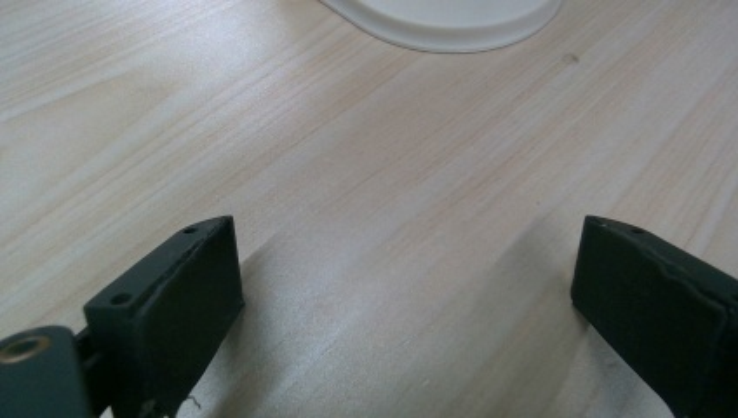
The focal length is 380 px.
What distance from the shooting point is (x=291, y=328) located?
101 mm

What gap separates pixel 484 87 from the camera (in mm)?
140

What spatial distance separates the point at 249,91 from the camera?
0.138 metres

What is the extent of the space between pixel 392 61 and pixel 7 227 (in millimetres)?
137

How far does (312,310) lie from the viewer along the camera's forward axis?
10.3 centimetres

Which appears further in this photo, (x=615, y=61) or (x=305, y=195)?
(x=615, y=61)

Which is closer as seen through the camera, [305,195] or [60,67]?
[305,195]

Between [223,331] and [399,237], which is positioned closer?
[223,331]

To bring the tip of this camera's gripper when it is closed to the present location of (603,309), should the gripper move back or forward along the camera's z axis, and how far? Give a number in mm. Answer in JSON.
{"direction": "back", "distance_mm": 31}

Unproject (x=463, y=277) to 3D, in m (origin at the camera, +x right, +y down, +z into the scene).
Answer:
(0.027, 0.019, 0.107)

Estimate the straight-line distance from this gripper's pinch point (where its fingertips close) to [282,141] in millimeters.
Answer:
51

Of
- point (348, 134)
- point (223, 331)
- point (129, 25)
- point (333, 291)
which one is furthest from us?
point (129, 25)

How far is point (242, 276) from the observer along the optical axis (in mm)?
107

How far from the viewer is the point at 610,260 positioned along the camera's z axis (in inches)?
3.12

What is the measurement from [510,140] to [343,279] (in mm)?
74

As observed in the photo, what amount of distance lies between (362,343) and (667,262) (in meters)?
0.069

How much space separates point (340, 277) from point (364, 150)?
44mm

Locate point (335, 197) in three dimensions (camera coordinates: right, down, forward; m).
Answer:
(-0.011, -0.004, 0.118)

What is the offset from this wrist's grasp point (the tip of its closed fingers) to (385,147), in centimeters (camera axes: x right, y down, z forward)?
(-0.4, -2.8, 1.4)

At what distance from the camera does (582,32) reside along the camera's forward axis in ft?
0.504

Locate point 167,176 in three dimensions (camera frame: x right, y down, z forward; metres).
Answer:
(-0.065, -0.010, 0.121)

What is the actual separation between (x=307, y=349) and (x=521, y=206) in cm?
7.6

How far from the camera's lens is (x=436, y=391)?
0.308ft

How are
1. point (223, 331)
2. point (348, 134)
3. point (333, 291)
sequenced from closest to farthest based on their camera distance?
1. point (223, 331)
2. point (333, 291)
3. point (348, 134)

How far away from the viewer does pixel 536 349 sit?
9.9cm

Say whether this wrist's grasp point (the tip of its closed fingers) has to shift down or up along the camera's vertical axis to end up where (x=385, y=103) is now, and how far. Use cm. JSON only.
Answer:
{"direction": "up", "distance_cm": 4.5}

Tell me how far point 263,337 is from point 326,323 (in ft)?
0.055
